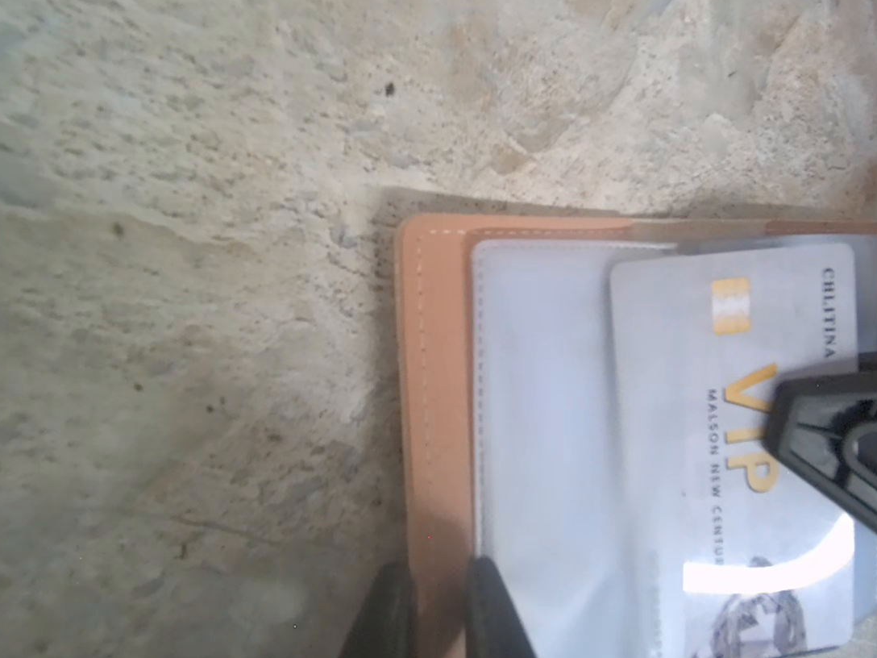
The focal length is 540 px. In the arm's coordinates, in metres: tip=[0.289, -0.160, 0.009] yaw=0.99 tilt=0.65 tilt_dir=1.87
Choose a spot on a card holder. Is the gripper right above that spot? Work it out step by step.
Card holder: pixel (440, 401)
Where the gripper would land: (427, 581)
Gap right in the picture ≈ 0.003 m
Gap up in the picture ≈ 0.030 m
Picture right, in the arm's axes = (cos(yaw), sin(yaw)) = (cos(0.99), sin(0.99)) = (0.549, 0.836)
Picture up, in the arm's axes = (-sin(yaw), cos(yaw)) = (-0.836, 0.549)
Move = gap right × picture right + gap up × picture up = 0.003 × (0.549, 0.836) + 0.030 × (-0.836, 0.549) = (-0.023, 0.019) m
Target = tip + move = (0.289, -0.160) + (-0.023, 0.019) = (0.266, -0.141) m
Length of the move = √((-0.023)² + 0.019²) = 0.030 m
Lined up (within 0.02 m)? 0.030 ≥ 0.02, so no
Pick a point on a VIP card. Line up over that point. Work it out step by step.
VIP card: pixel (675, 435)
Where the gripper would land: (427, 581)
Gap right in the picture ≈ 0.057 m
Gap up in the picture ≈ 0.018 m
Picture right, in the arm's axes = (cos(yaw), sin(yaw)) = (cos(0.99), sin(0.99)) = (0.549, 0.836)
Picture up, in the arm's axes = (-sin(yaw), cos(yaw)) = (-0.836, 0.549)
Move = gap right × picture right + gap up × picture up = 0.057 × (0.549, 0.836) + 0.018 × (-0.836, 0.549) = (0.016, 0.058) m
Target = tip + move = (0.289, -0.160) + (0.016, 0.058) = (0.305, -0.102) m
Length of the move = √(0.016² + 0.058²) = 0.060 m
Lined up before moving (within 0.02 m)? 0.060 ≥ 0.02, so no
